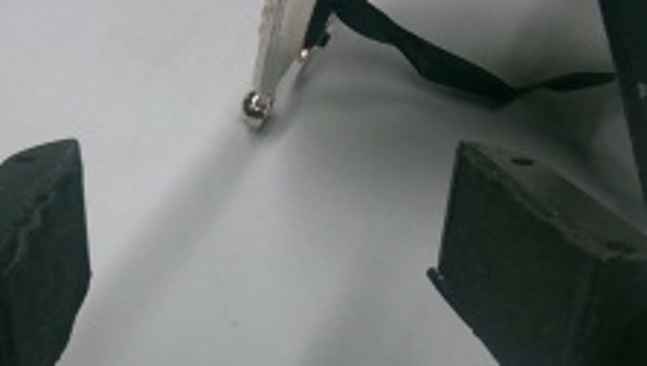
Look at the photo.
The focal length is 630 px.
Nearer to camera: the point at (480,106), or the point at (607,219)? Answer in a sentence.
The point at (607,219) is the nearer one.
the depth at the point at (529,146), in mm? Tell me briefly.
Roughly 191 millimetres from the viewpoint.
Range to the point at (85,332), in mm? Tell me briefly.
Estimated at 153 millimetres.
